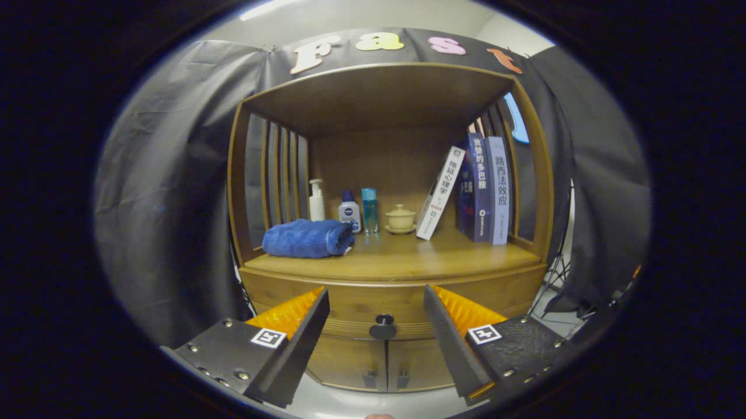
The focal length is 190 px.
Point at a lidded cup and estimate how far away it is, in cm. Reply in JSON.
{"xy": [400, 218], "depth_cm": 47.6}
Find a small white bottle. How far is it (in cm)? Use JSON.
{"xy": [349, 212], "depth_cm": 52.6}
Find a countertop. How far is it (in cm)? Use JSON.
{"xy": [408, 259], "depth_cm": 31.2}
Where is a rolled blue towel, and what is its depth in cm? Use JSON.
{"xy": [307, 237], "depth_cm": 32.4}
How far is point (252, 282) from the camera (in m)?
0.27
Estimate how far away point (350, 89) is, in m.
0.29
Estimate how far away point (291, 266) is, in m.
0.29
